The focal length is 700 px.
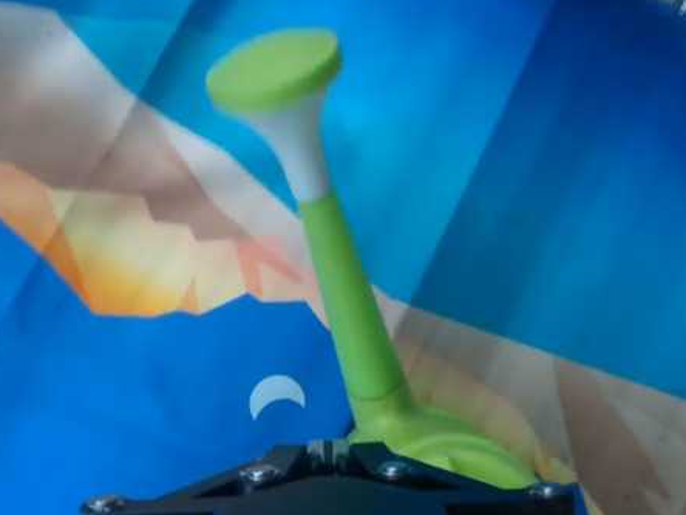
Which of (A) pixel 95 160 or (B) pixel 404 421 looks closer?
(B) pixel 404 421

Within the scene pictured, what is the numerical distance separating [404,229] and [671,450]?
24.0 cm

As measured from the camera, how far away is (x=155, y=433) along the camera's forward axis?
1.480ft

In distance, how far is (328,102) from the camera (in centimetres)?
48.1

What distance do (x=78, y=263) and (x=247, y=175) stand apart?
12.4 centimetres

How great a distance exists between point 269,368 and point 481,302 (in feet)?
0.495

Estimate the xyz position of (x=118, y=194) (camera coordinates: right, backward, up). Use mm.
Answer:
(-148, -460, 42)

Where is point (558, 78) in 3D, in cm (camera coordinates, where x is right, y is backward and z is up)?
(15.3, -49.8, 12.7)

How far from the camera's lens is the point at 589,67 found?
0.501 meters

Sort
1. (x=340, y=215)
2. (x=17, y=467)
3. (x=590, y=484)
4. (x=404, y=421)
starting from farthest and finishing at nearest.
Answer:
(x=590, y=484) → (x=17, y=467) → (x=404, y=421) → (x=340, y=215)

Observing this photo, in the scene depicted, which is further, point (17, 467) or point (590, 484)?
point (590, 484)

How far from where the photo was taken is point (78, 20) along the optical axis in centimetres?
46.6

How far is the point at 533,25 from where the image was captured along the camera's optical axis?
1.638 ft

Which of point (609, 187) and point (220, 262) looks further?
point (609, 187)

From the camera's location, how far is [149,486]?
0.448 meters

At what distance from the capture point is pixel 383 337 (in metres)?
0.386

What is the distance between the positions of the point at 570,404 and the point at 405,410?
0.465 ft

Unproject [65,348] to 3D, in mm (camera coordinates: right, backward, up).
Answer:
(-178, -450, -59)

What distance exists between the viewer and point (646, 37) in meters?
0.507

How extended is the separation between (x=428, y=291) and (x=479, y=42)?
0.180m

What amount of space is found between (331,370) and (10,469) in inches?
8.32

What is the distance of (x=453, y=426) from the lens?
1.286ft

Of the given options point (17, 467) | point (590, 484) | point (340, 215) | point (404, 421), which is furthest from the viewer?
point (590, 484)
